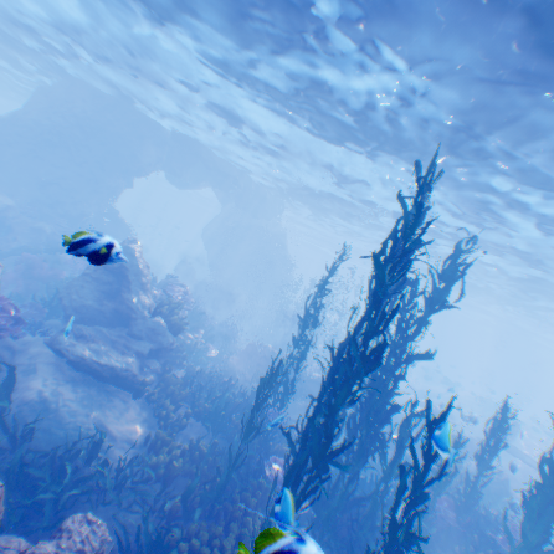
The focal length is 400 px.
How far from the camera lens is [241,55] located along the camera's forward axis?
1429 cm

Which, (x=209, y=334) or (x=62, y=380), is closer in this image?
(x=62, y=380)

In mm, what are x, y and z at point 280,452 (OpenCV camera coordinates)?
(60, 5484, 12975)

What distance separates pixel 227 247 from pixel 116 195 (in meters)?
12.1

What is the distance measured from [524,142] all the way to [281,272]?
2708 centimetres

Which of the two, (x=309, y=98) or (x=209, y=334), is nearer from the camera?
(x=309, y=98)

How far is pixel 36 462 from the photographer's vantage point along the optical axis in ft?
27.5

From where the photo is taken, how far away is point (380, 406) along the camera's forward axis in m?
9.72

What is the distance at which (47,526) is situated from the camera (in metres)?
7.46

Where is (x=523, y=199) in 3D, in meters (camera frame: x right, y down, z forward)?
(10.18, -3.28, 16.78)

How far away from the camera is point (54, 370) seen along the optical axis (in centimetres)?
1080

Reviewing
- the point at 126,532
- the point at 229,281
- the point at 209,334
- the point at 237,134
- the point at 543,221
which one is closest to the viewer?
the point at 126,532

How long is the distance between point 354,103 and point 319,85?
1475 mm

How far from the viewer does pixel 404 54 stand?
35.1 feet

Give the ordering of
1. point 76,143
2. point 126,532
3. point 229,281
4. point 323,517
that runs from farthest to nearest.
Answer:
point 229,281
point 76,143
point 323,517
point 126,532

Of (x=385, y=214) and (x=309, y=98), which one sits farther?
(x=385, y=214)

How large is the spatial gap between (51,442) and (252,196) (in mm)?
30769

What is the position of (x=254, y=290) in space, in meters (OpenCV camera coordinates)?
(-2.32, 1.14, 38.80)

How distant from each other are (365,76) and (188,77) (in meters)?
9.87

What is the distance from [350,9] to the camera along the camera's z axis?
979 cm

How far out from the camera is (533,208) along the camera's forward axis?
1724cm

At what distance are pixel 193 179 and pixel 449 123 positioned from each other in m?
26.0

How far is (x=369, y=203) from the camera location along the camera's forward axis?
27173mm
